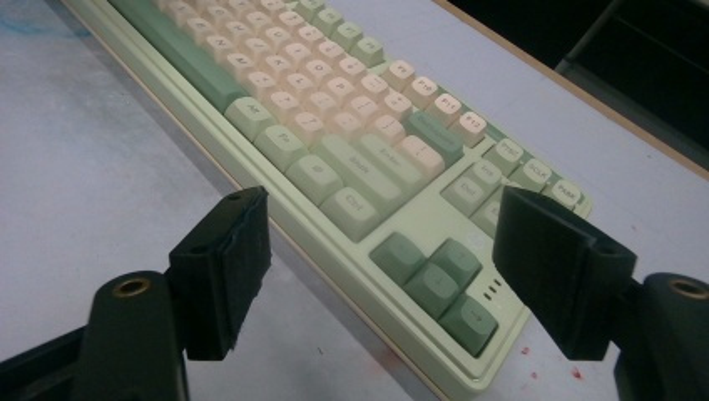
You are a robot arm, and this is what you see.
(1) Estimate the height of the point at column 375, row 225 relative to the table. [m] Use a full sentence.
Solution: The point at column 375, row 225 is 0.025 metres above the table.
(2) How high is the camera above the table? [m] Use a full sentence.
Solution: The lens's height over the table is 0.145 metres.
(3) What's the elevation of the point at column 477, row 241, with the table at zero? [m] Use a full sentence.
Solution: The point at column 477, row 241 is 0.025 metres above the table.
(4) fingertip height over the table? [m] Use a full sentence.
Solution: The tool tip's height over the table is 0.062 metres.
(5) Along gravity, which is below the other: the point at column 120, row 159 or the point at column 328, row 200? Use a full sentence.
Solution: Of the point at column 120, row 159 and the point at column 328, row 200, the point at column 120, row 159 is lower.
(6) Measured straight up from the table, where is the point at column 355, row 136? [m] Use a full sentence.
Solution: Measured up from the table, the point at column 355, row 136 is at 0.027 metres.
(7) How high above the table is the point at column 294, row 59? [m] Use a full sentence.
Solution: Measured up from the table, the point at column 294, row 59 is at 0.030 metres.
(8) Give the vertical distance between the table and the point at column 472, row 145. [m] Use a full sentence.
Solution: Measured up from the table, the point at column 472, row 145 is at 0.031 metres.
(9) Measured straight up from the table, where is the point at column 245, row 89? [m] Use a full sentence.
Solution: Measured up from the table, the point at column 245, row 89 is at 0.025 metres.
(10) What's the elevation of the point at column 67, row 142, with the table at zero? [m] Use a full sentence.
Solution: Measured up from the table, the point at column 67, row 142 is at 0.000 metres.
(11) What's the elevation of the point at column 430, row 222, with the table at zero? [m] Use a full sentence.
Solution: Measured up from the table, the point at column 430, row 222 is at 0.024 metres.
